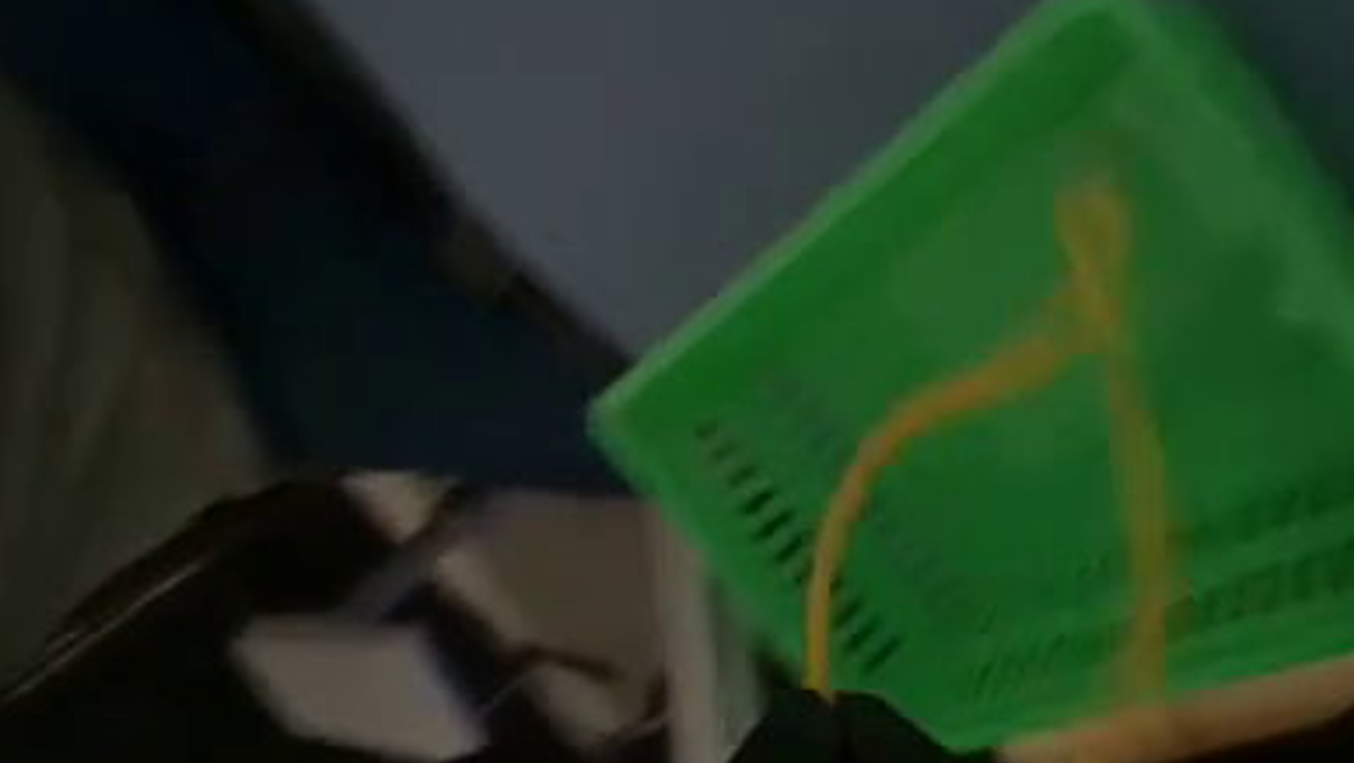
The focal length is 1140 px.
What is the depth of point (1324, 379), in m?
0.221
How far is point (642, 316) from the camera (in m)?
0.317
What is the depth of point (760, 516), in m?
0.278
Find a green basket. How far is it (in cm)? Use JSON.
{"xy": [1348, 463], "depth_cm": 21.9}
